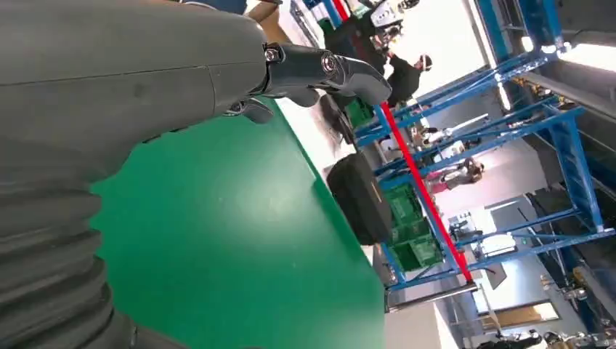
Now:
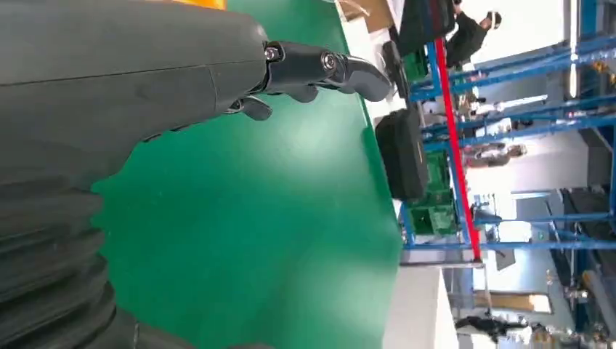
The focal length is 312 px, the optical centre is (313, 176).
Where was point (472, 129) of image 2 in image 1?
[430, 157]
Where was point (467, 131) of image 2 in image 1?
[426, 160]
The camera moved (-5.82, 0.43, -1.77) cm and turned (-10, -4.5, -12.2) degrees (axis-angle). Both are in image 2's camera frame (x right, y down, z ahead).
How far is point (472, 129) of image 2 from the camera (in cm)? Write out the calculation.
In image 1: (430, 157)
Lens distortion: small
Corrected for the turn = (430, 157) rotated by (10, 4.5, 12.2) degrees = (469, 130)
Shift in x = 469 - 472 = -3 px, too small to triangulate
Depth by eye ≈ 277.5 cm
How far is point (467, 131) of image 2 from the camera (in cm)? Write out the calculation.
In image 1: (426, 160)
Lens distortion: small
Corrected for the turn = (426, 160) rotated by (10, 4.5, 12.2) degrees = (464, 132)
Shift in x = 464 - 467 = -3 px, too small to triangulate
Depth by eye ≈ 278.1 cm
